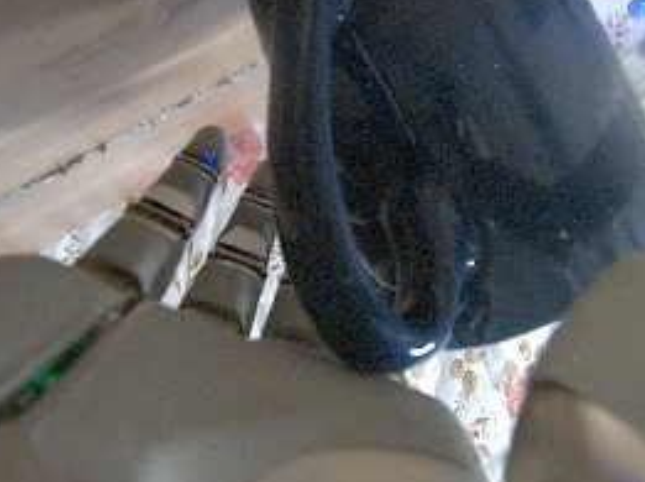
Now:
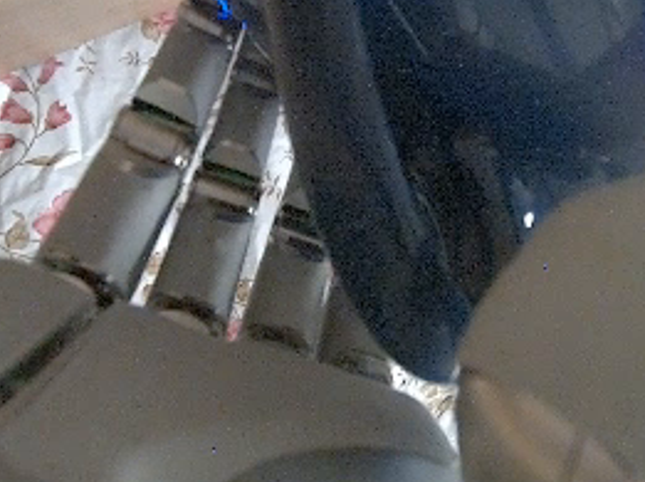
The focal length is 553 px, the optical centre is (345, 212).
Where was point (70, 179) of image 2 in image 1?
hidden
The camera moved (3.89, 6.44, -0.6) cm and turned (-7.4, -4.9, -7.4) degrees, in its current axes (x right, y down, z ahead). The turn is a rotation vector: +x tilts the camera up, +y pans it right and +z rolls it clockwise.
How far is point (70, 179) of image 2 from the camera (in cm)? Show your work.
Match in image 1: hidden, so can't triangulate
Estimated depth ≈ 48.3 cm
